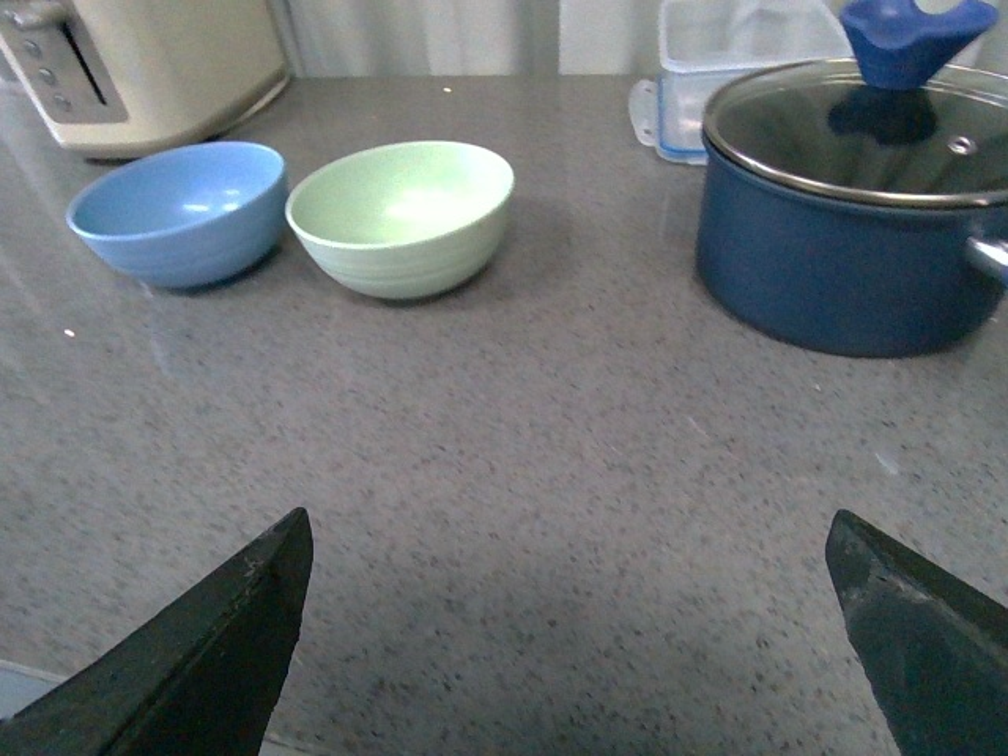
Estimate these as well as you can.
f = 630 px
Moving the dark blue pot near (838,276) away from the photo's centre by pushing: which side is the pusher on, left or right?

Left

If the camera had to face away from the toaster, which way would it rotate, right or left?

Right

